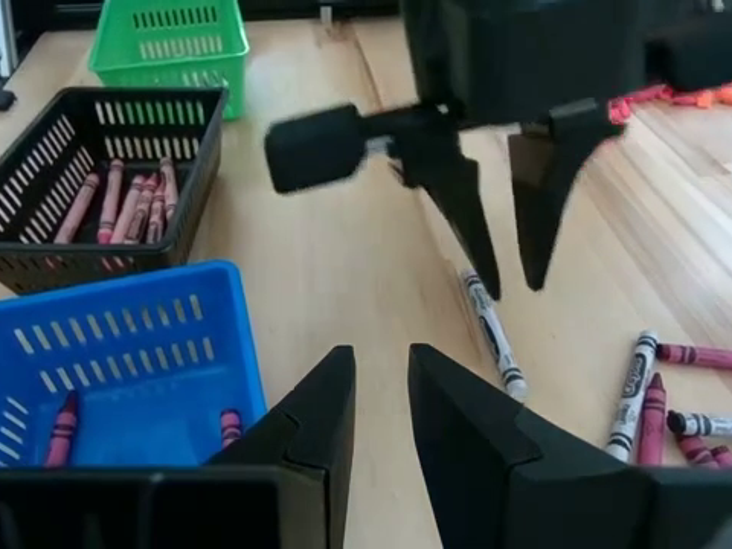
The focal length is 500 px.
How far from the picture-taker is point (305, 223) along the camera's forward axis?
31.2 centimetres

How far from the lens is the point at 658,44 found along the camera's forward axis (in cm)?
17.7

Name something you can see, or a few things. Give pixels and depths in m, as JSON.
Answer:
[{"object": "blue tray", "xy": [101, 290], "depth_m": 0.192}, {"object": "black tray", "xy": [86, 183], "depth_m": 0.315}]

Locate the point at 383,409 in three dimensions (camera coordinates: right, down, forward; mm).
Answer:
(8, 61, 223)

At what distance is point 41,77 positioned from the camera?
1.459ft

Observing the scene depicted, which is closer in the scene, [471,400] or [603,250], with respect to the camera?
[471,400]

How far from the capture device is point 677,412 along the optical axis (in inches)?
9.05

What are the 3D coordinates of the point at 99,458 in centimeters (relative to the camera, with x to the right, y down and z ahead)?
(-11.1, 7.7, 19.9)

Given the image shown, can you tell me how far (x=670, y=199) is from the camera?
0.343 metres

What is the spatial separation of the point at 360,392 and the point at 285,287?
0.077m

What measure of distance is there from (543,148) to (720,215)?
20.4 centimetres

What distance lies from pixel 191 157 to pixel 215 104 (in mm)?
44

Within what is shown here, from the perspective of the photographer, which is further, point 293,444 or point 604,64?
point 604,64

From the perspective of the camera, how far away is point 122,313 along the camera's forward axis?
0.658 feet

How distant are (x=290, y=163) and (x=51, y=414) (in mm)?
154

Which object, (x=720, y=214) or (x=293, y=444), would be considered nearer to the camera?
(x=293, y=444)

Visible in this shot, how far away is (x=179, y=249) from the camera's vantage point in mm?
245

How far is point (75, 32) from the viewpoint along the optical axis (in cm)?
51.7
